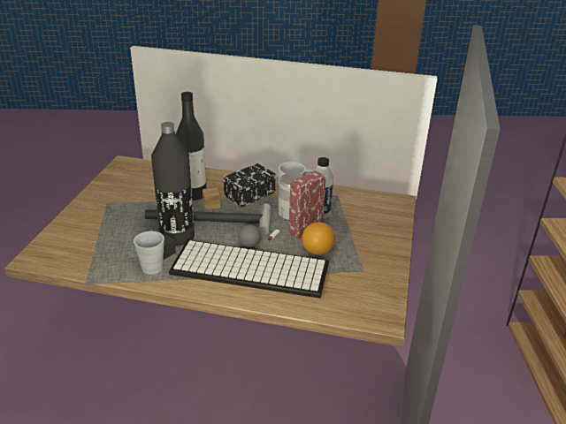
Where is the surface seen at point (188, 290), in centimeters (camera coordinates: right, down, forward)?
(-21.4, 17.8, 136.4)

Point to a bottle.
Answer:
(172,186)

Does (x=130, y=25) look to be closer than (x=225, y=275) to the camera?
No

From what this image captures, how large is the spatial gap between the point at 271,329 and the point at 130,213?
89.4 cm

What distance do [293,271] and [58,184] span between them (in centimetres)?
215.8

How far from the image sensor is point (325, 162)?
1.54 m

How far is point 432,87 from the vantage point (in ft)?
5.77

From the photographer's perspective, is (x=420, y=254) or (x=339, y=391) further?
(x=420, y=254)

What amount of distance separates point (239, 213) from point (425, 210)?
167.2 centimetres

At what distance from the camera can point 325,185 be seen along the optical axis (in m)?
1.56

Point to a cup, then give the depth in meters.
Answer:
[149,255], 1.366 meters

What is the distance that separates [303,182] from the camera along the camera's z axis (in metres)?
1.47

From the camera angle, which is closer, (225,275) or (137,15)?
(225,275)

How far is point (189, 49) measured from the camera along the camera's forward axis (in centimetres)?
377.1

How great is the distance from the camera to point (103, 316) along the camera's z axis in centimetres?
233.7

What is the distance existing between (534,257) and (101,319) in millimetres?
1633

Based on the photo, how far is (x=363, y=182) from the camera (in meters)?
1.98

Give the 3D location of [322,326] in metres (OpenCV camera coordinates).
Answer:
(0.084, 0.245, 1.287)

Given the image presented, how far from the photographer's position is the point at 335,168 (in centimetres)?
197.2
